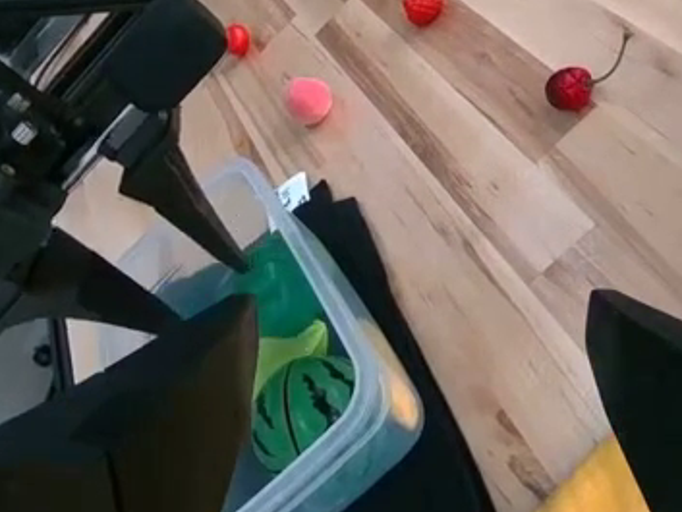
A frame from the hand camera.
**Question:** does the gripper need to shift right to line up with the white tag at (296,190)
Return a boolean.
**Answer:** false

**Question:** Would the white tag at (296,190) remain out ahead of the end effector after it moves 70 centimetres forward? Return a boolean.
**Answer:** false

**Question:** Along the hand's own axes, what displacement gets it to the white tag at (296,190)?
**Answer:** 6.3 centimetres left; 7.9 centimetres down; 30.2 centimetres forward

